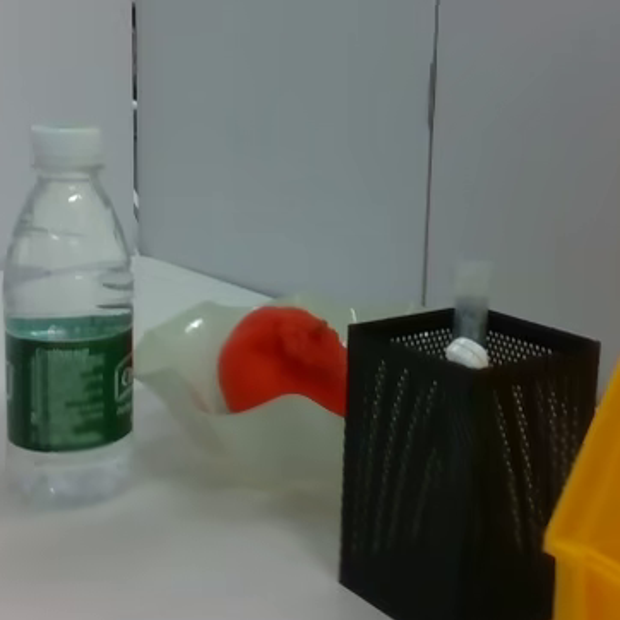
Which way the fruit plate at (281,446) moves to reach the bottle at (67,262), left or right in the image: left.
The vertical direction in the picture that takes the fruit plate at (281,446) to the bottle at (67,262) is up.
